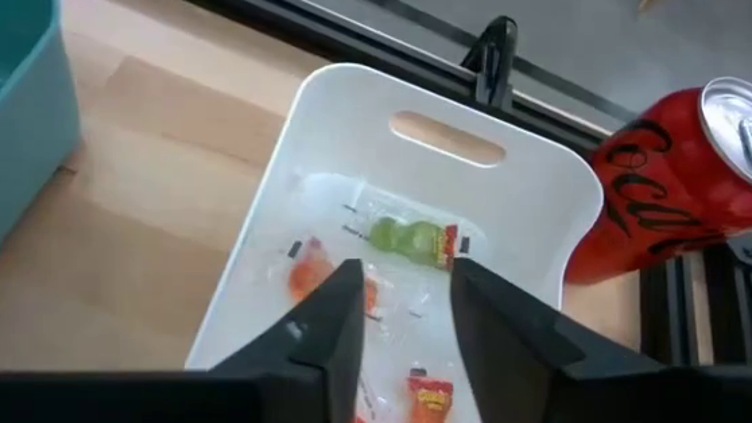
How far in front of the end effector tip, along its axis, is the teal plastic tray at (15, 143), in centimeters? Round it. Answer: 6 cm
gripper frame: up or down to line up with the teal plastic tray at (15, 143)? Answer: up
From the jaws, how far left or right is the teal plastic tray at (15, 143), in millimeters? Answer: left by 140 mm
